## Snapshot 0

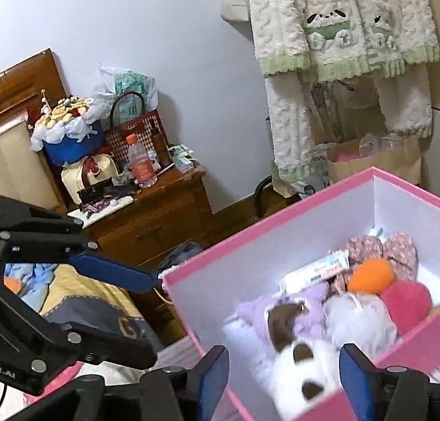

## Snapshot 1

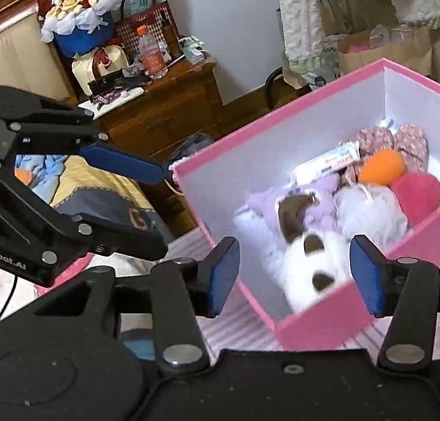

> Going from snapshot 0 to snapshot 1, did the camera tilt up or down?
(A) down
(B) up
(A)
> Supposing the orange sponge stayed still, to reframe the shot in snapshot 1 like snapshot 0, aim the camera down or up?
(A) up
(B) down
(A)
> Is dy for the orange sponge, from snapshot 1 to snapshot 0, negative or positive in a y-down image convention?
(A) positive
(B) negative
(A)
